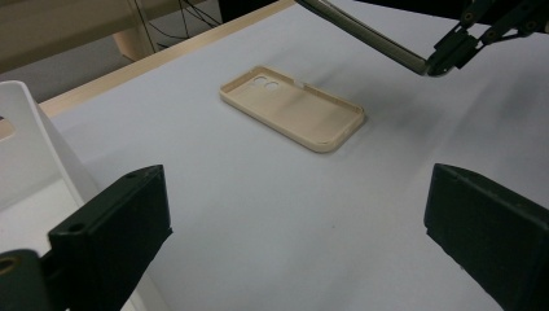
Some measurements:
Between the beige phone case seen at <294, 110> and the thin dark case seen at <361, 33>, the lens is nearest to the thin dark case.
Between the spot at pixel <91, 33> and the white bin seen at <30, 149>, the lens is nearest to the white bin seen at <30, 149>.
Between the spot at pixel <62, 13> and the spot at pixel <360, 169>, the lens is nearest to the spot at pixel <360, 169>.
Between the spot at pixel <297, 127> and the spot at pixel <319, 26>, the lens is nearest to the spot at pixel <297, 127>.
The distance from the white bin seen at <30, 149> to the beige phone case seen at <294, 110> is 25.4 cm.
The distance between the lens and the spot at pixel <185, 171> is 27.2 cm.
